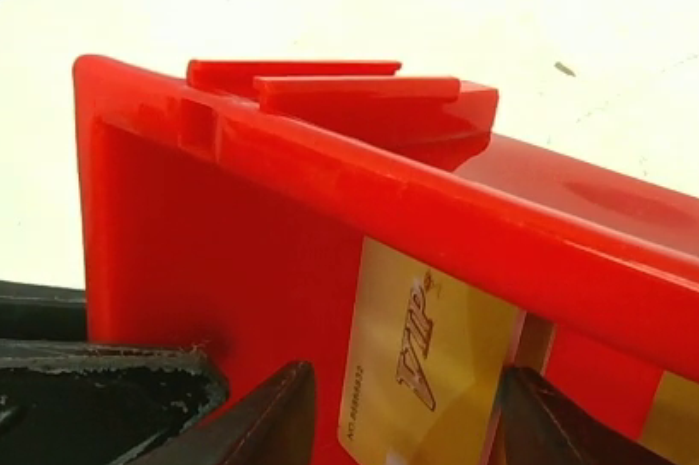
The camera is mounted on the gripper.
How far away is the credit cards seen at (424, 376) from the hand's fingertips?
roughly 0.005 meters

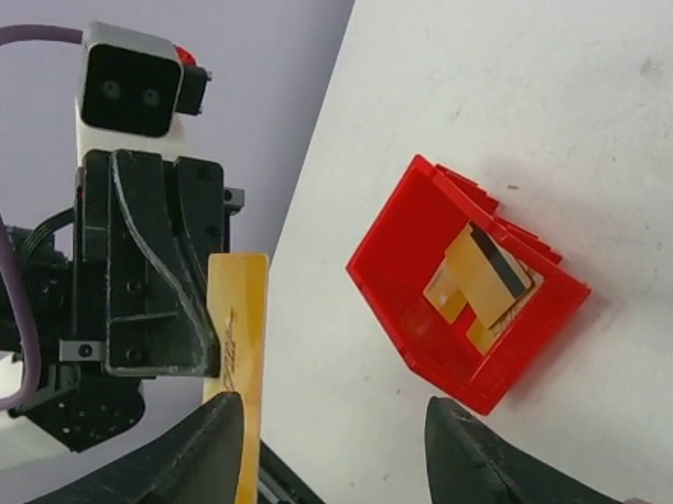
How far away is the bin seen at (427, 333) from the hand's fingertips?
roughly 0.355 meters

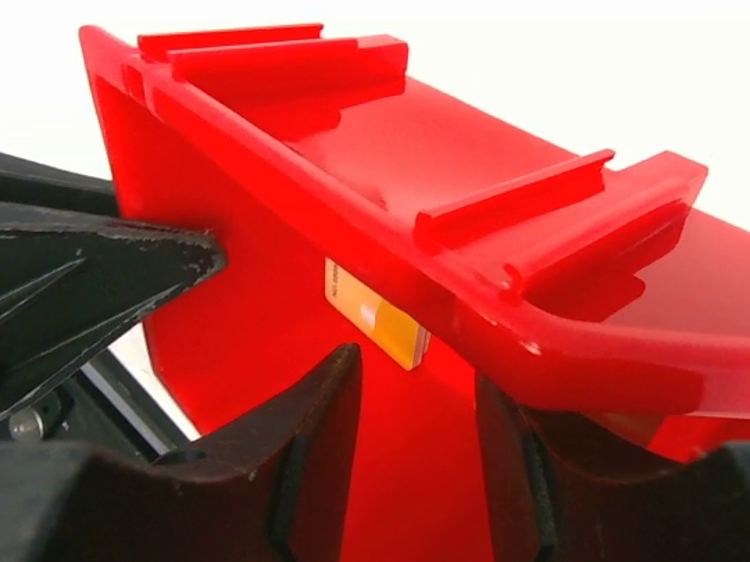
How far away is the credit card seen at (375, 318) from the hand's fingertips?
roughly 0.054 meters

